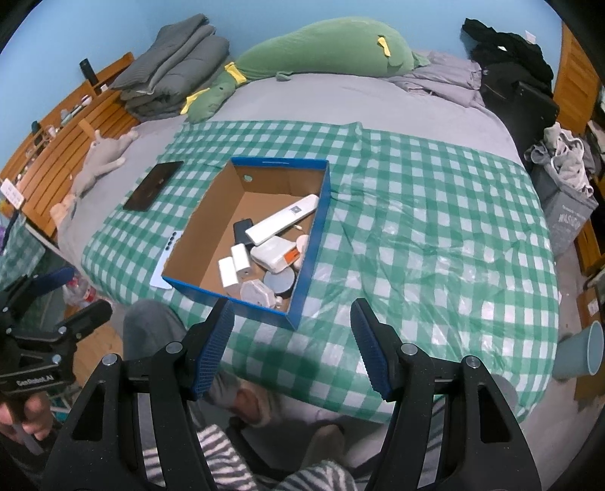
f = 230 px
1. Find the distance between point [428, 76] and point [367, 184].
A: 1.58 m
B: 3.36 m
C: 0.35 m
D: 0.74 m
D
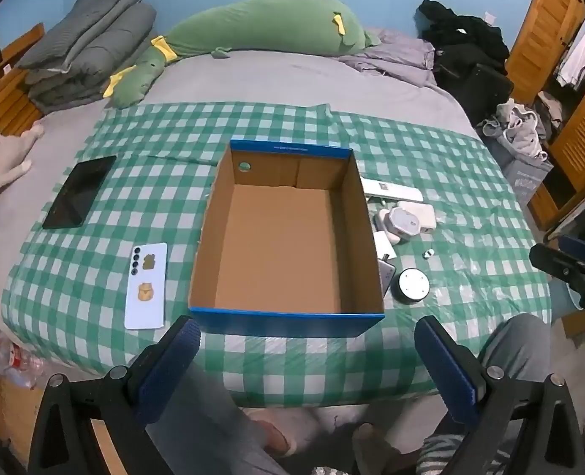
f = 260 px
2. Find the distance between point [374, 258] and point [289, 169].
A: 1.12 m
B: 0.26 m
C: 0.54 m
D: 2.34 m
B
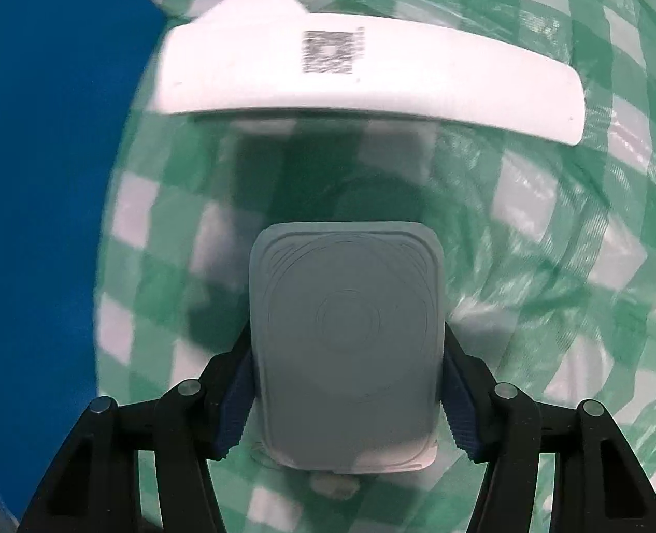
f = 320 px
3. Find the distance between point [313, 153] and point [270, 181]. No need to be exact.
0.02 m
